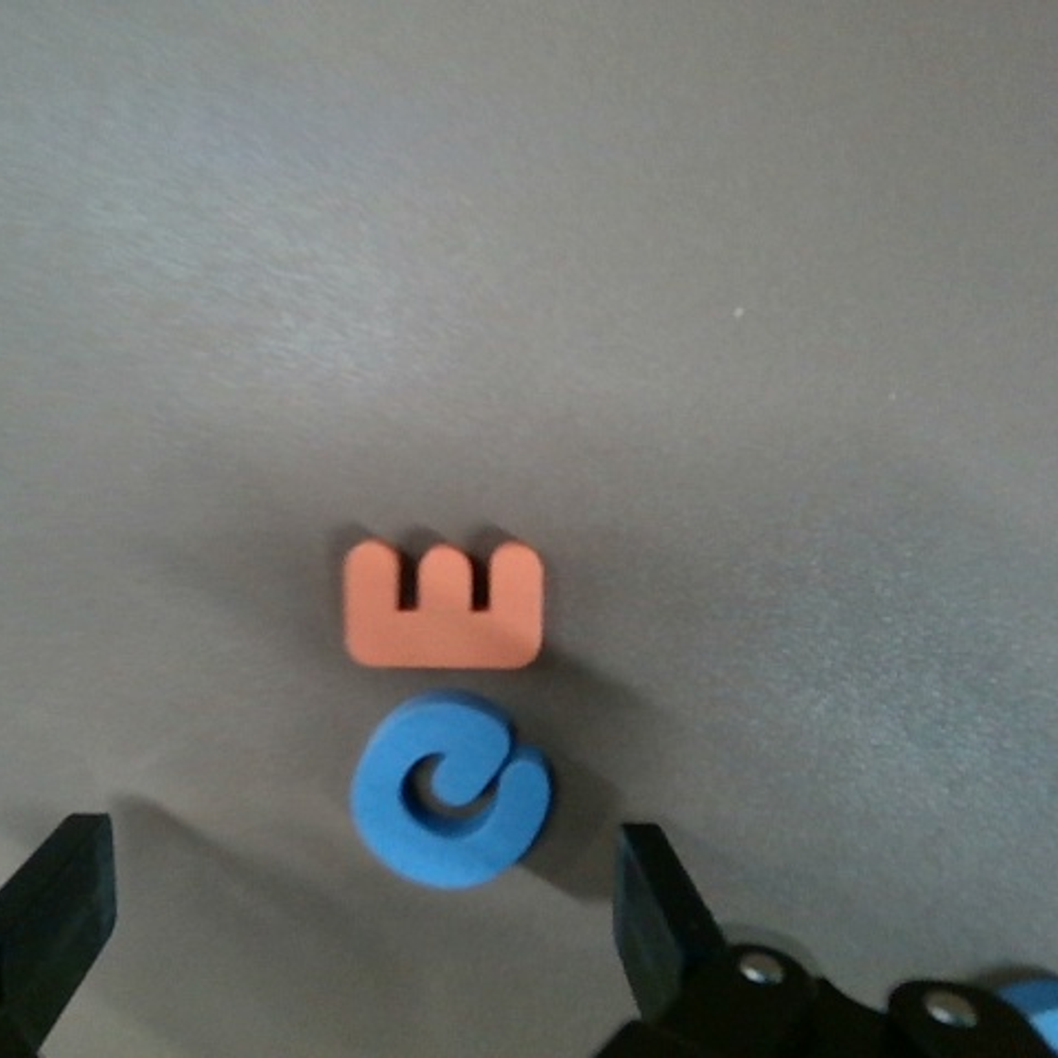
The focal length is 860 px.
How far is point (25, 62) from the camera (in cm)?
13.9
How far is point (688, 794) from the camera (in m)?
0.15
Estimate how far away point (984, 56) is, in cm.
13.1
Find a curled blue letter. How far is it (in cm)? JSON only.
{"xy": [452, 728], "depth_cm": 14.4}
